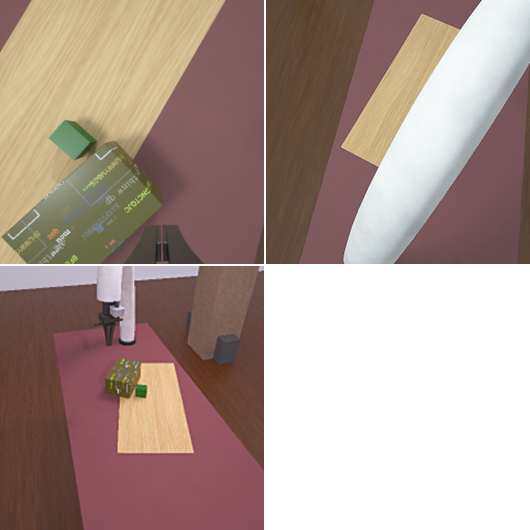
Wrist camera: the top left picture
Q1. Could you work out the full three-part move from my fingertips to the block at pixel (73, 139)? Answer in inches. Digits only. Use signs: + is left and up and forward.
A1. (4.4, 1.8, 7.3)

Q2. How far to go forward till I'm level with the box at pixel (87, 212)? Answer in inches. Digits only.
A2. 6.0

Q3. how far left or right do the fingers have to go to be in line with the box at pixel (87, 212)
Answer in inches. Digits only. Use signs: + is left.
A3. 3.3

